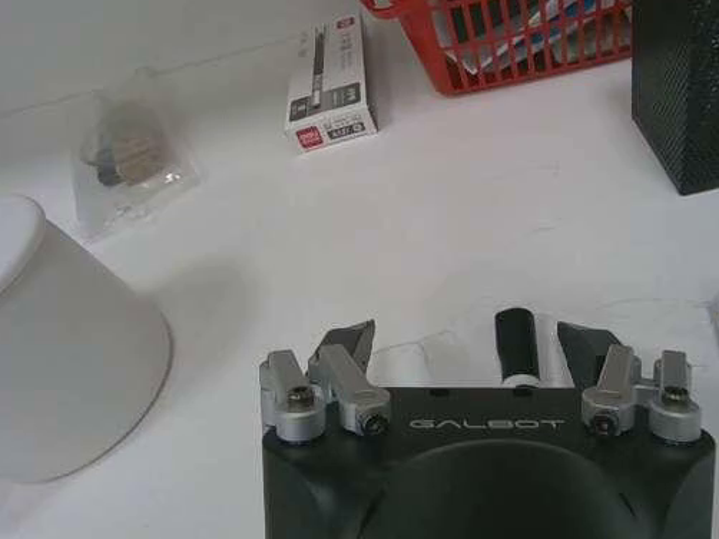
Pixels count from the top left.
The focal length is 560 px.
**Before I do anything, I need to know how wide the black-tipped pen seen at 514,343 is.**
Something like 1.6 cm.

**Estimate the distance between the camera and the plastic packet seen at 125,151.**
The camera is 40.7 cm from the plastic packet seen at 125,151.

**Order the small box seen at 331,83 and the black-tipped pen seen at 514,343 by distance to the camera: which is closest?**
It's the black-tipped pen.

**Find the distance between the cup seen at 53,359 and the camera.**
I'd say 21.8 cm.

